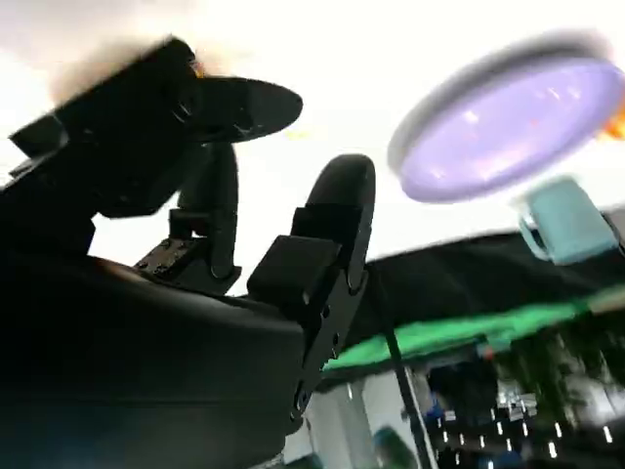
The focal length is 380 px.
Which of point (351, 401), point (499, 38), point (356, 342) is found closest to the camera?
point (499, 38)

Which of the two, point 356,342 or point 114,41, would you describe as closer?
point 114,41

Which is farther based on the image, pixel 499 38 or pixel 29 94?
pixel 499 38

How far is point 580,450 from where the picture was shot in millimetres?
3800

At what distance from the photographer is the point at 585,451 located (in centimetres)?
378.4

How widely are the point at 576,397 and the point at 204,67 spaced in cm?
470.1

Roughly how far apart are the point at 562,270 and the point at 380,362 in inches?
22.24

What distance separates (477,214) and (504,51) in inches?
12.72

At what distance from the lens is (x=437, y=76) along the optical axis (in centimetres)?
27.6

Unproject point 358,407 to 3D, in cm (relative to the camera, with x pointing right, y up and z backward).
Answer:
(21.1, -78.7, -176.5)

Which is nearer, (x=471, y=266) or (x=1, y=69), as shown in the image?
(x=1, y=69)

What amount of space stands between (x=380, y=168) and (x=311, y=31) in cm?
17.9

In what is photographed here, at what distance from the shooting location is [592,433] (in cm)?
377.5

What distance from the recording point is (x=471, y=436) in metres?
4.275

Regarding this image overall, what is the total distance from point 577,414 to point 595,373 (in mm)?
518

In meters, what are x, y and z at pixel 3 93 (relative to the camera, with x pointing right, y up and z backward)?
(-0.169, 0.079, -0.206)

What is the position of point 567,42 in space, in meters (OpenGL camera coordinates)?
(0.185, 0.142, -0.275)

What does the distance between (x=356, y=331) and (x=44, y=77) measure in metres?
0.834

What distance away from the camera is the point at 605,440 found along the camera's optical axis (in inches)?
146.18

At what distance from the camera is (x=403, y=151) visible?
14.10 inches

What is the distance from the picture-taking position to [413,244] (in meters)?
0.622

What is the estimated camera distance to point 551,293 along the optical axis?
1019 mm

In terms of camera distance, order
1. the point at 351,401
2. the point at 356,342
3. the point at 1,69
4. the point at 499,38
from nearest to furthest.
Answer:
the point at 1,69 → the point at 499,38 → the point at 356,342 → the point at 351,401
